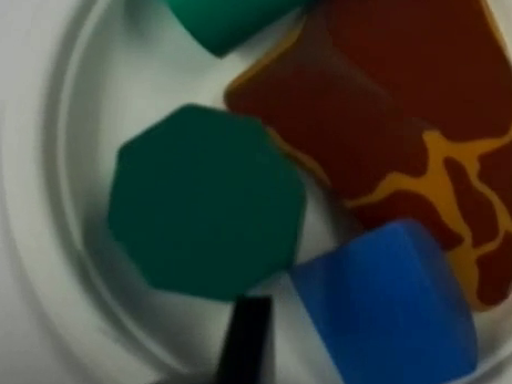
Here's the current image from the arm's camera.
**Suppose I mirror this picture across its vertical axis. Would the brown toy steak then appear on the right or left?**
left

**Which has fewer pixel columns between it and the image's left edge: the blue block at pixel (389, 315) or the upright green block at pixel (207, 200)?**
the upright green block

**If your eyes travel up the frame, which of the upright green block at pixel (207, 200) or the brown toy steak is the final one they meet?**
the brown toy steak

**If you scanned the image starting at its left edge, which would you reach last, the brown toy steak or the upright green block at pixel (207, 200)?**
the brown toy steak

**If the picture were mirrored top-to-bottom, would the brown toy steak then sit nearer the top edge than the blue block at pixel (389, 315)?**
no

